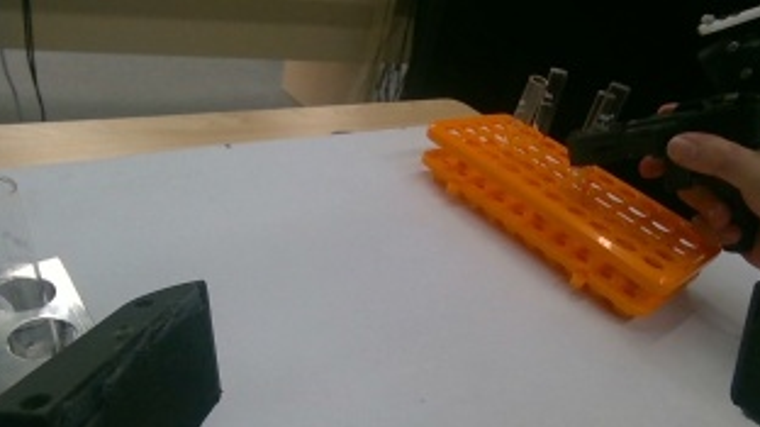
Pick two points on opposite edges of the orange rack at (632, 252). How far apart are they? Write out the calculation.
Actual size ≈ 24.3 cm
Edge pixels: (428, 127), (682, 286)
Apparent size = √((682 - 428)² + (286 - 127)²) = 300 px
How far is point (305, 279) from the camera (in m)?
0.336
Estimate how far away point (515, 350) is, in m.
0.336
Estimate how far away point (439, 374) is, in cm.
30.2
